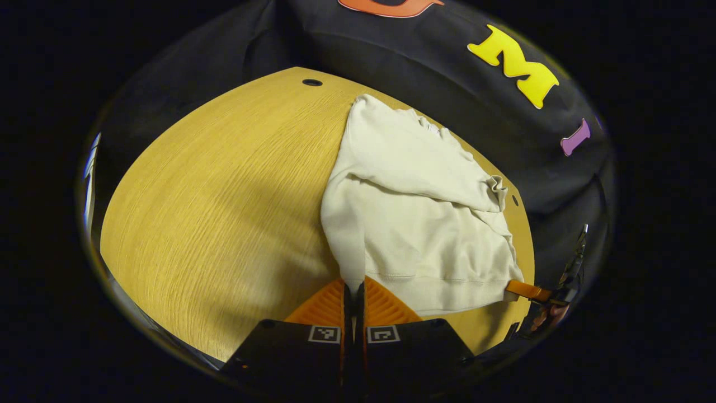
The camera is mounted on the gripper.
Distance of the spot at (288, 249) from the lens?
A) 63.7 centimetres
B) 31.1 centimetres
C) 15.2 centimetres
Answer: C) 15.2 centimetres
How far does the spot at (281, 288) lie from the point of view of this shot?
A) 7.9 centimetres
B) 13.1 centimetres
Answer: B) 13.1 centimetres
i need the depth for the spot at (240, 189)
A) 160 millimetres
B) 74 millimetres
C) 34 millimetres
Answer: A) 160 millimetres
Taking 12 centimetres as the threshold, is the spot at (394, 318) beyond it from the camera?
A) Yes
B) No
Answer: B) No
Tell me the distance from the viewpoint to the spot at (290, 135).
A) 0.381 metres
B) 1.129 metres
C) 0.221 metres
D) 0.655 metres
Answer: C) 0.221 metres
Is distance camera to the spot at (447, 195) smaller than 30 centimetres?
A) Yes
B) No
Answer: A) Yes
